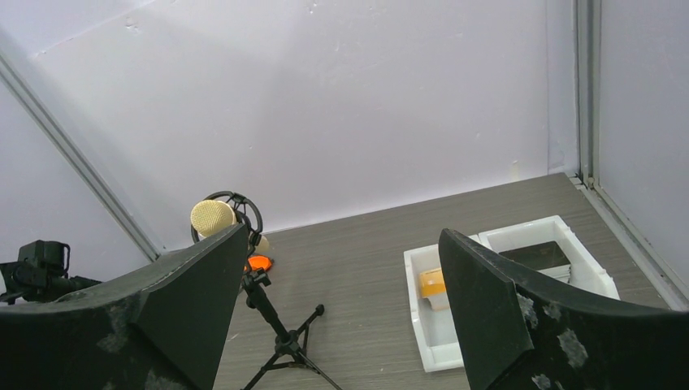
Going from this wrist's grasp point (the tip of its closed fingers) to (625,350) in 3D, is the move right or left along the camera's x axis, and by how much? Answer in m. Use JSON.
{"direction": "right", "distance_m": 0.045}

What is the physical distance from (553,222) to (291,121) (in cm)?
55.4

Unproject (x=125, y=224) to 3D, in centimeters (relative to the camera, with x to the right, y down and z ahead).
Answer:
(-65.3, 8.4, 102.9)

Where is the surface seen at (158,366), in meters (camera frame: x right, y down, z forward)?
(-0.045, 0.040, 0.082)

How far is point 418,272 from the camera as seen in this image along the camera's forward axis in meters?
0.57

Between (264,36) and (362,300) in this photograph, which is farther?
(264,36)

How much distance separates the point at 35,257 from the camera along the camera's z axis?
64.3cm

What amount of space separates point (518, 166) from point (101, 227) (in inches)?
43.20

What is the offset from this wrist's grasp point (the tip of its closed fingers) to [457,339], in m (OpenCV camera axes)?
(0.161, 0.188, 0.351)

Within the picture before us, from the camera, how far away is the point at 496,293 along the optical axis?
9.3 cm

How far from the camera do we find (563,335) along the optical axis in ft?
0.21

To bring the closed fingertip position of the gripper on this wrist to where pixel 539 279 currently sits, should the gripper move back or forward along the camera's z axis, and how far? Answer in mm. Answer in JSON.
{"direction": "back", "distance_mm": 59}

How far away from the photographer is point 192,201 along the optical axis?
0.97 meters

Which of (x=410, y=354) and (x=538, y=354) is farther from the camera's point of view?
(x=410, y=354)

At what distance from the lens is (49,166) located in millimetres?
879

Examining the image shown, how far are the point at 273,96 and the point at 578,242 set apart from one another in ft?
2.06

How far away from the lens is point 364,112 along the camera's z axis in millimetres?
756

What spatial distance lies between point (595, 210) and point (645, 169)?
107 millimetres

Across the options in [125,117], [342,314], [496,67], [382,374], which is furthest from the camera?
[125,117]

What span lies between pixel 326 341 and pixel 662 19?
2.134ft

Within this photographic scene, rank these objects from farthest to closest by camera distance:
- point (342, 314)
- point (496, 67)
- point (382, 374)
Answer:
point (496, 67) → point (342, 314) → point (382, 374)

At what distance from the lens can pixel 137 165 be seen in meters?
0.93

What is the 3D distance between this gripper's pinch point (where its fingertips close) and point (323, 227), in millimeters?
735

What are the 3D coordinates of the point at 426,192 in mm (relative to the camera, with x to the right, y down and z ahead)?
(190, -10, 833)

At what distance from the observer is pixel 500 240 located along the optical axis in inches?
21.53

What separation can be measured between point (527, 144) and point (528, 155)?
0.03m

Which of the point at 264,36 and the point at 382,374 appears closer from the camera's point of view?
the point at 382,374
